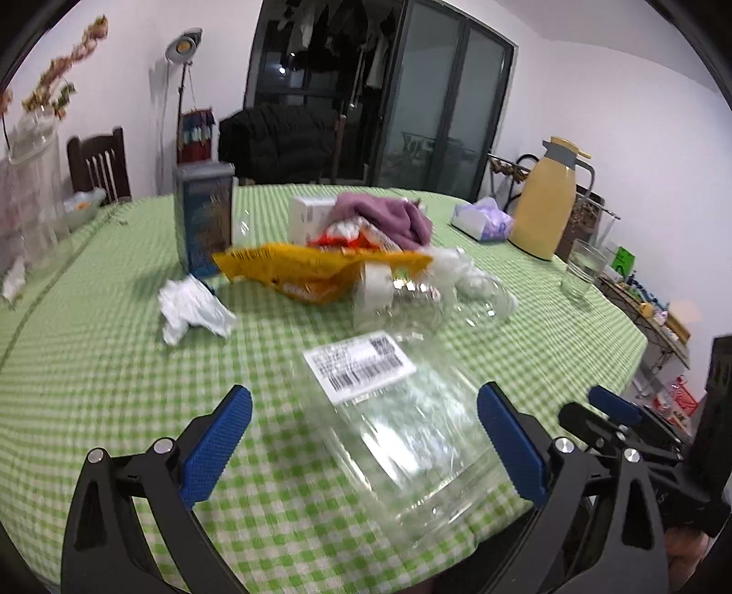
Q: At what distance from the camera does the spot at pixel (438, 102) appear, in cm? Just the number.
A: 186.6
Q: Give me the range from the camera to the spot at pixel (147, 168). Answer in cm. Just the number.
A: 115.7
Q: Is the spot at pixel (137, 294) or the spot at pixel (176, 331) the nearer one?
A: spot at pixel (176, 331)
Q: What depth would a depth sensor at the camera report for the spot at pixel (560, 285), in cm? Just the number.
A: 47.9
Q: From the camera's point of view, which is nearer: the spot at pixel (422, 288) or the spot at pixel (476, 90)?
A: spot at pixel (422, 288)
